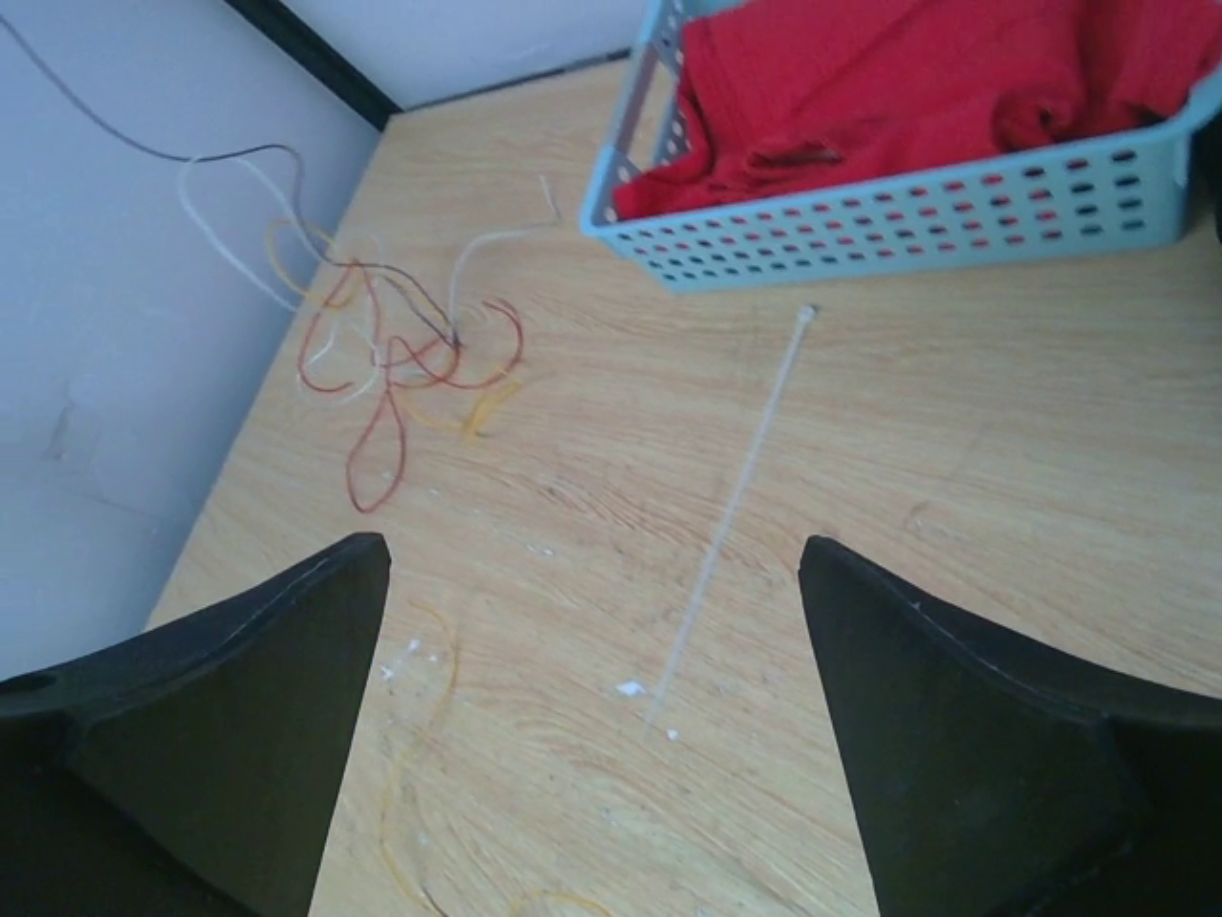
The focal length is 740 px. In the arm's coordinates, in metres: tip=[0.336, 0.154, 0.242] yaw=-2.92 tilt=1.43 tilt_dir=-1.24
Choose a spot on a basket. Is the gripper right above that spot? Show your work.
Basket: at (860, 213)
Where the gripper would land: (943, 718)
Offset right in the picture ≈ 0.028 m (as if seen from straight overhead; perspective puts the point's pixel left of the landing spot)
Offset up in the picture ≈ 0.211 m
Picture right, in the arm's axes = (cos(yaw), sin(yaw)) = (cos(-2.92), sin(-2.92)) = (-0.976, -0.220)
Picture up, in the arm's axes = (-sin(yaw), cos(yaw)) = (0.220, -0.976)
Move = offset right × picture right + offset up × picture up = 0.028 × (-0.976, -0.220) + 0.211 × (0.220, -0.976) = (0.019, -0.212) m
Goal = tip + move = (0.336, 0.154) + (0.019, -0.212) = (0.355, -0.058) m
Distance to move = √(0.019² + (-0.212)²) = 0.213 m
Lined up (within 0.02 m)? 0.213 ≥ 0.02, so no
